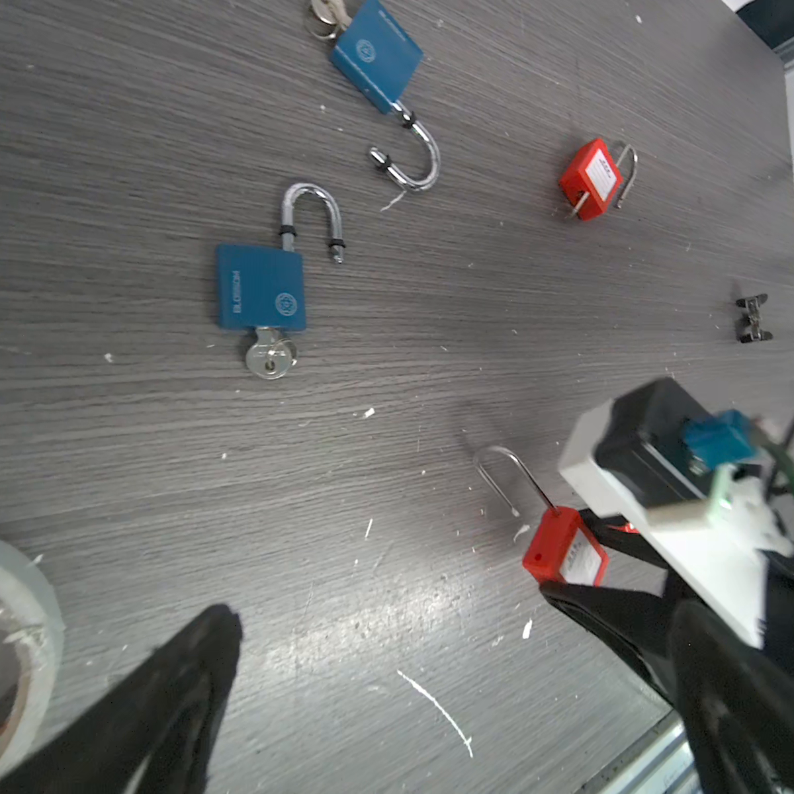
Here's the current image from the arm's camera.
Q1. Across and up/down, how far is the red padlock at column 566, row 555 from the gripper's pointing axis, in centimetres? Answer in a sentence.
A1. You'd move 6.7 cm right and 10.1 cm down.

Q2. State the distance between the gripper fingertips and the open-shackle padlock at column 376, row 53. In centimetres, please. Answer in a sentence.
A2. The gap is 26.3 cm.

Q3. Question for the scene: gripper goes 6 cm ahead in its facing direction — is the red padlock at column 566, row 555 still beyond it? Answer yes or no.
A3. Yes

